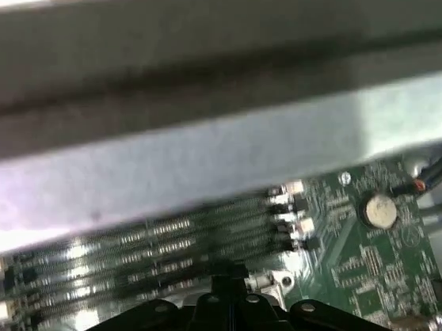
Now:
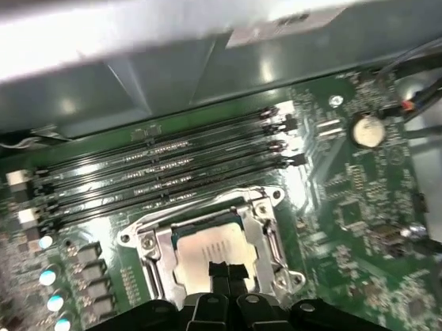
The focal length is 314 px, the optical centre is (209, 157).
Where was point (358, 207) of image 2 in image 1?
[376, 296]
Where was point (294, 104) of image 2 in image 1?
[302, 182]
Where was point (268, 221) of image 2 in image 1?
hidden
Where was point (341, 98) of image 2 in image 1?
[349, 175]
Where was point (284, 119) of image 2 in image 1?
[293, 199]
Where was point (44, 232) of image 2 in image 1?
[19, 330]
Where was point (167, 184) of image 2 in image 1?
[166, 271]
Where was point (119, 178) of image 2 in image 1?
[112, 263]
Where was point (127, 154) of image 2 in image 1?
[124, 236]
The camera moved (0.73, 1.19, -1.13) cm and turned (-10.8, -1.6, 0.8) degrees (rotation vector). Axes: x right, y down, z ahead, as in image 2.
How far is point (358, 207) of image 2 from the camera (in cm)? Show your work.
Match in image 1: (376, 296)
Lens distortion: small
Without the rotation = (376, 296) rotated by (10.8, 1.6, -0.8) degrees = (378, 229)
Shift in y = 229 - 207 = 22 px
Pixels from centre = 229 - 157 = 72 px
Depth = (focal length * move down - pixels from centre * move ahead) / shift = (314 * 1.19 - 72 * (-1.13)) / 22 = (373.66 - (-81.36)) / 22 = 455.02 / 22 = 20.7 cm
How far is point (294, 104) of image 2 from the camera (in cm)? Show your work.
Match in image 1: (302, 182)
Lens distortion: small
Without the rotation = (302, 182) rotated by (10.8, 1.6, -0.8) degrees = (312, 121)
Shift in x = 312 - 294 = 18 px
Pixels from centre = 312 - 209 = 103 px
Depth = (focal length * move right - pixels from centre * move ahead) / shift = (314 * 0.73 - 103 * (-1.13)) / 18 = (229.22 - (-116.39)) / 18 = 345.61 / 18 = 19.2 cm
